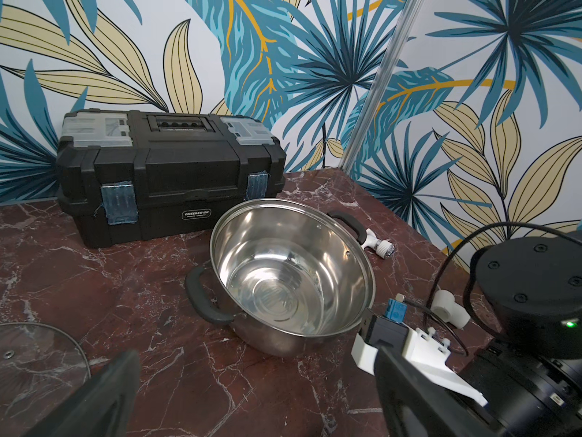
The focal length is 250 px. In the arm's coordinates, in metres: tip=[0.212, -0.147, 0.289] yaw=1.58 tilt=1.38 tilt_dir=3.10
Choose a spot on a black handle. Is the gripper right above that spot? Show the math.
Black handle: at (206, 310)
Spot straight below the gripper: below the image
Gap right in the image ≈ -0.020 m
Gap up in the image ≈ 0.116 m
Image right, in the arm's axes = (cos(yaw), sin(yaw)) = (cos(1.58), sin(1.58)) = (-0.009, 1.000)
Image up, in the arm's axes = (-sin(yaw), cos(yaw)) = (-1.000, -0.009)
Move = gap right × image right + gap up × image up = -0.020 × (-0.009, 1.000) + 0.116 × (-1.000, -0.009) = (-0.116, -0.021) m
Target = tip + move = (0.212, -0.147) + (-0.116, -0.021) = (0.096, -0.168) m
Distance to move = √((-0.116)² + (-0.021)²) = 0.118 m
Lined up (within 0.02 m)? 0.118 ≥ 0.02, so no
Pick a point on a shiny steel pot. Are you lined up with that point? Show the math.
Shiny steel pot: at (291, 267)
Spot straight below the gripper: below the image
Gap right in the image ≈ 0.139 m
Gap up in the image ≈ 0.295 m
Image right, in the arm's axes = (cos(yaw), sin(yaw)) = (cos(1.58), sin(1.58)) = (-0.009, 1.000)
Image up, in the arm's axes = (-sin(yaw), cos(yaw)) = (-1.000, -0.009)
Move = gap right × image right + gap up × image up = 0.139 × (-0.009, 1.000) + 0.295 × (-1.000, -0.009) = (-0.296, 0.136) m
Target = tip + move = (0.212, -0.147) + (-0.296, 0.136) = (-0.084, -0.011) m
Distance to move = √((-0.296)² + 0.136²) = 0.326 m
Lined up (within 0.02 m)? 0.326 ≥ 0.02, so no
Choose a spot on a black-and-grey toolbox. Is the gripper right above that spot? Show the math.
Black-and-grey toolbox: at (152, 173)
Spot straight below the gripper: below the image
Gap right in the image ≈ -0.144 m
Gap up in the image ≈ 0.322 m
Image right, in the arm's axes = (cos(yaw), sin(yaw)) = (cos(1.58), sin(1.58)) = (-0.009, 1.000)
Image up, in the arm's axes = (-sin(yaw), cos(yaw)) = (-1.000, -0.009)
Move = gap right × image right + gap up × image up = -0.144 × (-0.009, 1.000) + 0.322 × (-1.000, -0.009) = (-0.321, -0.147) m
Target = tip + move = (0.212, -0.147) + (-0.321, -0.147) = (-0.109, -0.294) m
Distance to move = √((-0.321)² + (-0.147)²) = 0.353 m
Lined up (within 0.02 m)? 0.353 ≥ 0.02, so no
